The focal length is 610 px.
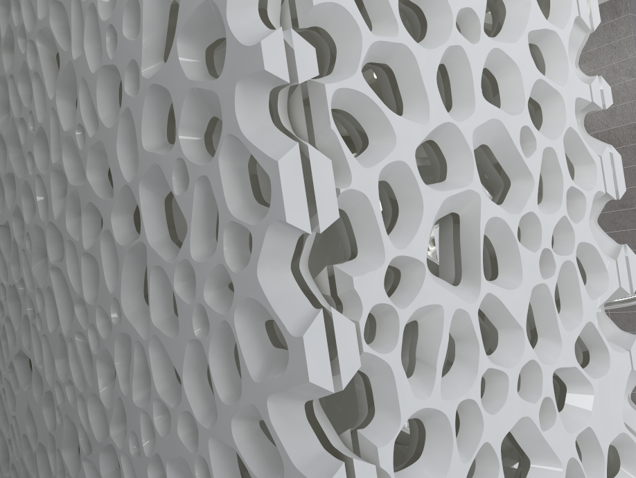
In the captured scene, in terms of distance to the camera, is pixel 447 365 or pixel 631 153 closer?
pixel 447 365

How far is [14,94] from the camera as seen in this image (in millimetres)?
2342

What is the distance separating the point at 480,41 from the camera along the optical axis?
4.76 feet

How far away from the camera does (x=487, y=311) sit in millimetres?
1418

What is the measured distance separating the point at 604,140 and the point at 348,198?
345 cm

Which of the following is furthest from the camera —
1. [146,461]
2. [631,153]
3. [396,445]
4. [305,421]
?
[631,153]

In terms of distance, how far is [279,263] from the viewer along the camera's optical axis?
3.70ft

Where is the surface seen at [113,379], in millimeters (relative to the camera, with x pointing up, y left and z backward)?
(-435, 633, -1893)

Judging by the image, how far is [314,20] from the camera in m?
1.18

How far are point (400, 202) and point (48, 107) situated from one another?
4.29ft

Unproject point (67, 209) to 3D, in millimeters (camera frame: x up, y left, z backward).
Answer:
(92, 794, -1950)

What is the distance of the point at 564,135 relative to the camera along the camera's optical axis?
1.69 meters

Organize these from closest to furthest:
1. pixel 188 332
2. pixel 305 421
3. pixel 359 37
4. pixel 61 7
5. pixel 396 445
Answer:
pixel 305 421
pixel 359 37
pixel 188 332
pixel 61 7
pixel 396 445

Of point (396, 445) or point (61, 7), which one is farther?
point (396, 445)

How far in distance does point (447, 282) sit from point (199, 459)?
702 mm

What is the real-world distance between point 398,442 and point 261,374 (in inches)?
59.9

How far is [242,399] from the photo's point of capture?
1214 millimetres

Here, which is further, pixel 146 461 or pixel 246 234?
pixel 146 461

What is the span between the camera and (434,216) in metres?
1.28

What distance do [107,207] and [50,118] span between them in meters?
0.52

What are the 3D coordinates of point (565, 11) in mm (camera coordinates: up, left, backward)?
(641, -699, -1745)

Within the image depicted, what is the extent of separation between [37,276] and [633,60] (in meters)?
3.62

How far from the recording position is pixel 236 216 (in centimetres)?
117
